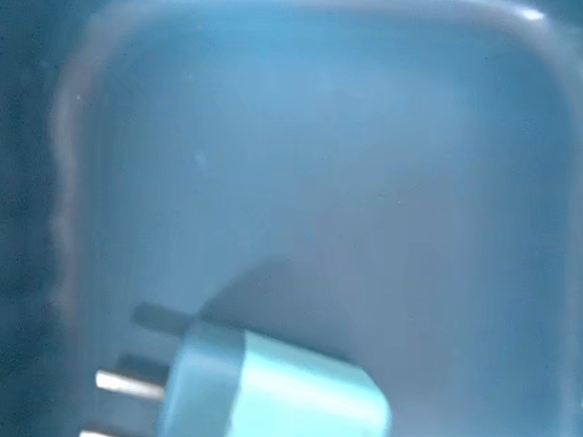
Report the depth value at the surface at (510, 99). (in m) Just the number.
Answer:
0.125
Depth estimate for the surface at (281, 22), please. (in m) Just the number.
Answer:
0.119
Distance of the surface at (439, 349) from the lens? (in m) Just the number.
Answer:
0.125
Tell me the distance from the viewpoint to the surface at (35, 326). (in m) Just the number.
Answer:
0.106
